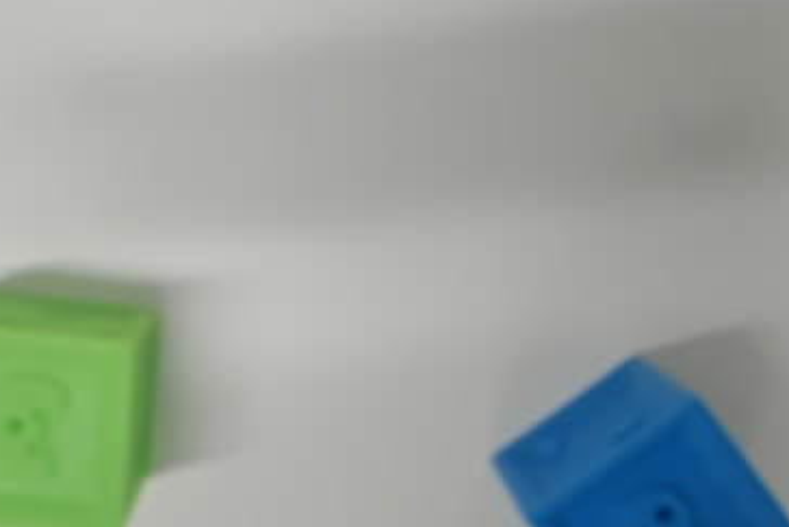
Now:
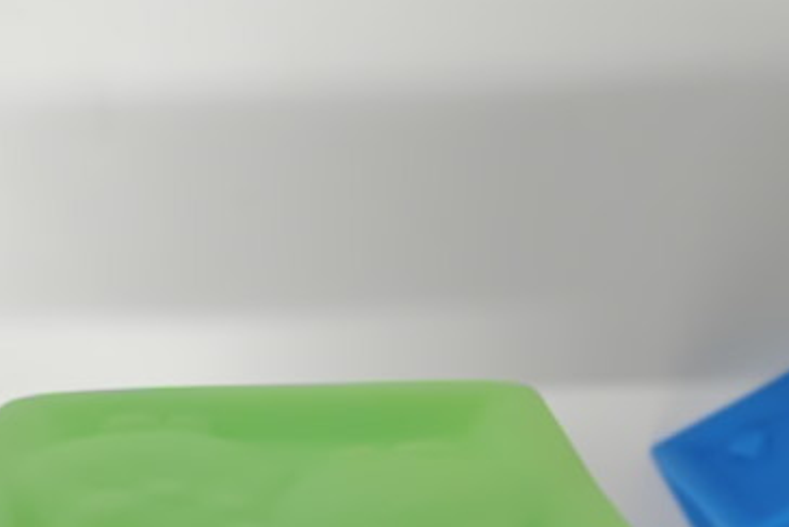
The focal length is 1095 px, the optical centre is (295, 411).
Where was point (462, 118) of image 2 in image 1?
[318, 231]
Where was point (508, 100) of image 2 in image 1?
[349, 216]
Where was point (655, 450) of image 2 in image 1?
[495, 458]
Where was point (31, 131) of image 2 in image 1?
[13, 271]
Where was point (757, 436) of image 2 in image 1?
[555, 440]
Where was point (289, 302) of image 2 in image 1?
[211, 374]
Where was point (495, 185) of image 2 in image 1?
[349, 276]
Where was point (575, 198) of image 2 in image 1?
[408, 279]
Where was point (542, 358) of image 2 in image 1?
[402, 398]
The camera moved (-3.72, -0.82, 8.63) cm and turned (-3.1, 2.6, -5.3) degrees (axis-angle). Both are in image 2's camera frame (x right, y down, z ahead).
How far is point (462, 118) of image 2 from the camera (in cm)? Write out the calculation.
In image 1: (318, 231)
Lens distortion: small
Corrected for the turn = (318, 231) rotated by (3.1, -2.6, 5.3) degrees = (288, 170)
Shift in x = 288 - 462 = -174 px
Pixels from centre = 288 - 295 = -7 px
Depth = (focal length * move right - pixels from centre * move ahead) / shift = (1095 * (-3.72) - (-7) * 8.63) / (-174) = (-4073.4 - (-60.41)) / (-174) = -4012.99 / (-174) = 23.1 cm
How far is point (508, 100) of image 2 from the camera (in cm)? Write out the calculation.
In image 1: (349, 216)
Lens distortion: small
Corrected for the turn = (349, 216) rotated by (3.1, -2.6, 5.3) degrees = (320, 158)
Shift in x = 320 - 508 = -188 px
Pixels from centre = 320 - 295 = 25 px
Depth = (focal length * move right - pixels from centre * move ahead) / shift = (1095 * (-3.72) - 25 * 8.63) / (-188) = (-4073.4 - 215.75) / (-188) = -4289.15 / (-188) = 22.8 cm
